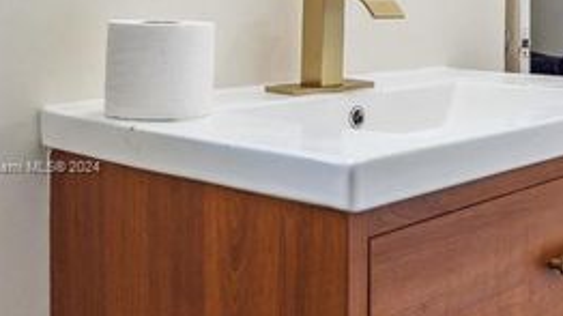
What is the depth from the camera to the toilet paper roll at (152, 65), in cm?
86.4
